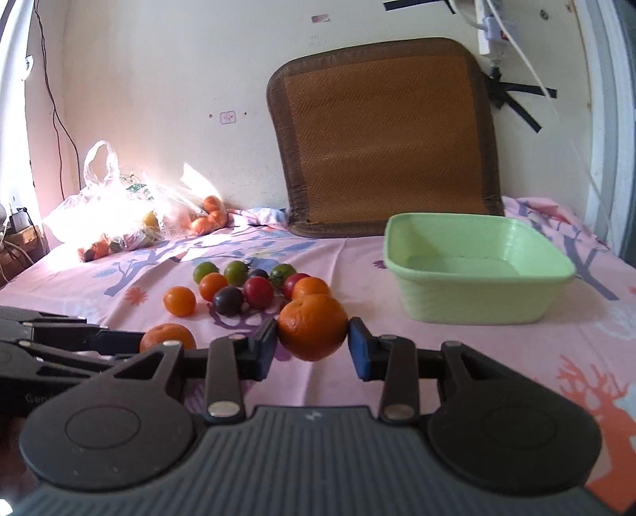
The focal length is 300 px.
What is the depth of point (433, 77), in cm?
39.5
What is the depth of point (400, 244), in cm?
32.0
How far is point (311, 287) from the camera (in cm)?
23.4
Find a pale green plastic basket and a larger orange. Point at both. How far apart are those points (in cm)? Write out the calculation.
Pale green plastic basket: at (464, 249), depth ≈ 32.2 cm
Larger orange: at (312, 325), depth ≈ 12.5 cm
Gap in the image plane ≈ 18.7 cm
Depth gap = 32.2 − 12.5 = 19.7 cm
Total distance = √(gap in the image plane² + depth gap²) = √(18.7² + 19.7²) = 27.2 cm
